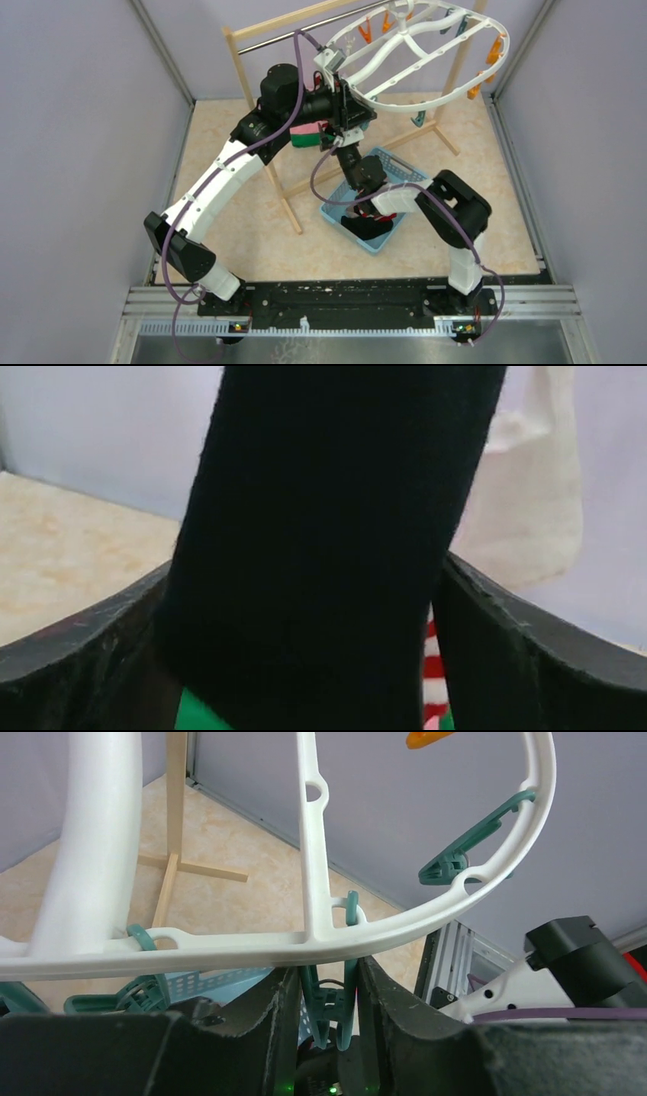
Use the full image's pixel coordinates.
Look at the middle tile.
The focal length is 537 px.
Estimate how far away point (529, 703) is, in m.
0.079
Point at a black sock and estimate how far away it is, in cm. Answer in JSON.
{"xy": [350, 437], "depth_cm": 9.1}
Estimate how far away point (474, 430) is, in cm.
9.5
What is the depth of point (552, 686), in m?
0.071
